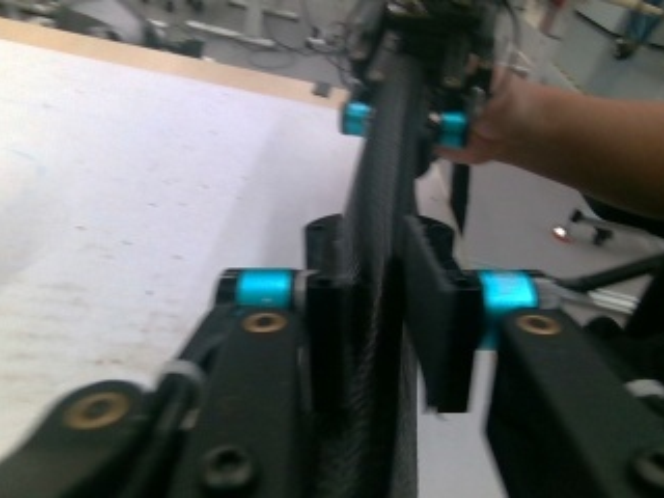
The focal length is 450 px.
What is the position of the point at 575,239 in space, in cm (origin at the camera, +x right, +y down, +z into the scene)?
(90.1, -3.4, 164.7)

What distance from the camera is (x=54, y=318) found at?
0.737 feet

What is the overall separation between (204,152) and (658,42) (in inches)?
117.00

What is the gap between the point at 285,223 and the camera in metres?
0.322

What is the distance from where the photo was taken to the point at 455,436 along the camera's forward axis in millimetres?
220

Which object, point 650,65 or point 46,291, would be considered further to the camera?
point 650,65

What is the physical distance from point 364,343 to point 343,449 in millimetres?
21

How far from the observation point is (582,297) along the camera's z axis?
1.388m

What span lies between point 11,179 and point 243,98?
0.235 metres

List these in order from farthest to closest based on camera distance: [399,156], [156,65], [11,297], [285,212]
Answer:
1. [156,65]
2. [285,212]
3. [11,297]
4. [399,156]

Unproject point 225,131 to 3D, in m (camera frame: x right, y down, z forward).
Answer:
(-0.096, -0.105, 0.406)

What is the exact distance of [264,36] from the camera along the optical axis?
2574 mm

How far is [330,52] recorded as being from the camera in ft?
8.671

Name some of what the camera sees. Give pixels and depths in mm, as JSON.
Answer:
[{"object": "pouch", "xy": [378, 258], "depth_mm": 106}]

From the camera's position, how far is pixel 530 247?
1534 mm

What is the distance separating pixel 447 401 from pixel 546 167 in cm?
31.2

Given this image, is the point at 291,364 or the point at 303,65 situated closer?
the point at 291,364

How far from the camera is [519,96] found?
1.022 feet
